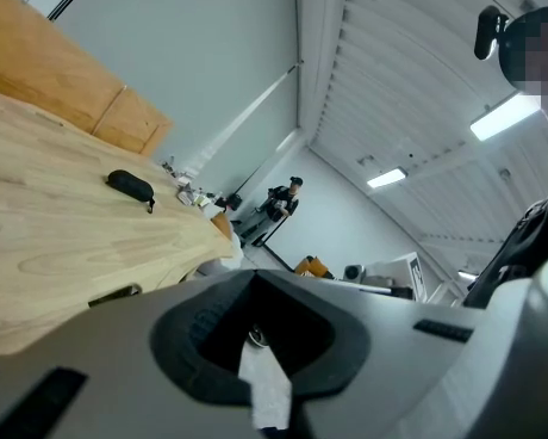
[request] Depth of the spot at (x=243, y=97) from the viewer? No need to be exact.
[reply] around 156 centimeters
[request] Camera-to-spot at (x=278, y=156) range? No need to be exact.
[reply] around 371 centimeters
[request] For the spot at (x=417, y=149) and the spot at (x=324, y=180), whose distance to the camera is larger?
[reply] the spot at (x=324, y=180)
